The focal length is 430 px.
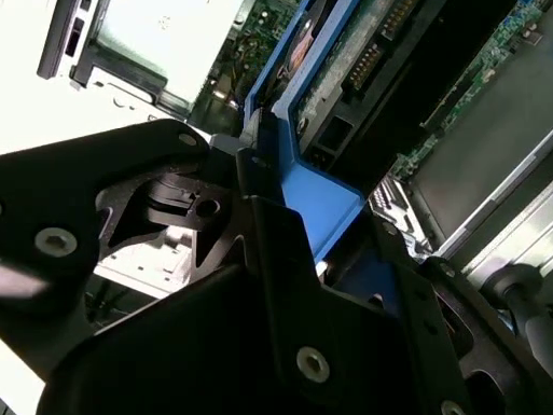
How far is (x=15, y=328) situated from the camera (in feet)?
0.211

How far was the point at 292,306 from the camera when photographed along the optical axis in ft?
0.246

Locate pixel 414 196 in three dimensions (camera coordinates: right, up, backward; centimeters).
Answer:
(15.1, 1.2, -46.7)

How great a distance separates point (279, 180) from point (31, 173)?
6.2 centimetres

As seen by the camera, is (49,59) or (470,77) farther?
(470,77)

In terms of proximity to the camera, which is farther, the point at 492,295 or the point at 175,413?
the point at 492,295

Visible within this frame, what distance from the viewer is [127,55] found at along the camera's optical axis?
11.16 inches

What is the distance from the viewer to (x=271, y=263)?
0.081 m

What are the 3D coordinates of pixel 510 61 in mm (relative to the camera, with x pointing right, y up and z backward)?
(232, 145, -415)

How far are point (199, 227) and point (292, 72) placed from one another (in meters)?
0.096

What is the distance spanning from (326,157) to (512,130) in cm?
29.7

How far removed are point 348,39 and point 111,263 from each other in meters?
0.542

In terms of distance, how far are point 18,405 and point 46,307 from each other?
0.057 feet

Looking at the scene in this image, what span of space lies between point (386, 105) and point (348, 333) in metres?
0.069

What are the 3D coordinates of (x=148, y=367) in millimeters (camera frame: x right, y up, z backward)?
(-18, -23, -62)

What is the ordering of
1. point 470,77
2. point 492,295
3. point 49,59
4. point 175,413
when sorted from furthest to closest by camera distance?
point 492,295 > point 470,77 > point 49,59 > point 175,413

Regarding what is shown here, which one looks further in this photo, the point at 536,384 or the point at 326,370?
the point at 536,384

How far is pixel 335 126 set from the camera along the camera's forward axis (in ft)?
0.422

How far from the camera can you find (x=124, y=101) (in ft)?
0.945

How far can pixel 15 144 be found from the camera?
19.62 inches

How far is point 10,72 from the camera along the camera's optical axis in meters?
0.451

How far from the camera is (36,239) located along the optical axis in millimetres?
66

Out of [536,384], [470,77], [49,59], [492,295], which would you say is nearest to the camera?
[536,384]
